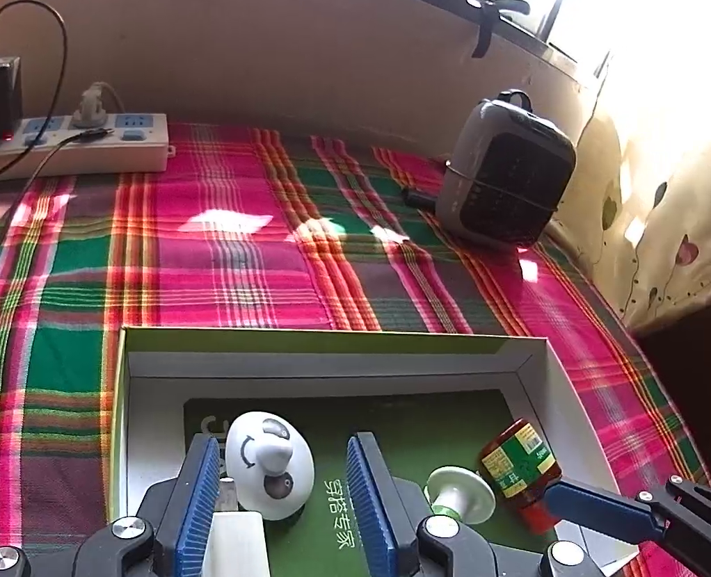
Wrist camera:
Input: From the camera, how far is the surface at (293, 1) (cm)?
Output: 38.7 cm.
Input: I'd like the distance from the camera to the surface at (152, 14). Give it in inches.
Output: 13.6 in.
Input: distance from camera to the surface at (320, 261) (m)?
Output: 0.292 m.
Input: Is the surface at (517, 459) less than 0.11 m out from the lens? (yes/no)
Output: No.
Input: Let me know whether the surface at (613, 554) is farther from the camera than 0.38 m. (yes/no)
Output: No.
